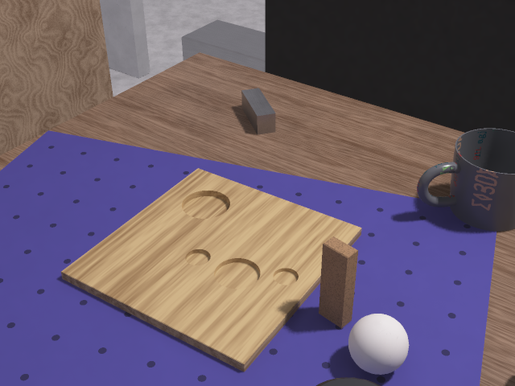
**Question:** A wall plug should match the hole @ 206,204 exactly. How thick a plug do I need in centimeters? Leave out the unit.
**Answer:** 5

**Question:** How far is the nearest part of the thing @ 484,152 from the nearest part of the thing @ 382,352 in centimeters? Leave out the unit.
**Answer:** 16

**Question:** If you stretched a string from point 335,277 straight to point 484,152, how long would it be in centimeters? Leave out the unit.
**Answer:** 25

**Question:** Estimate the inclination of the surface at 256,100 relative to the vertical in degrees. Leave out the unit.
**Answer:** 90

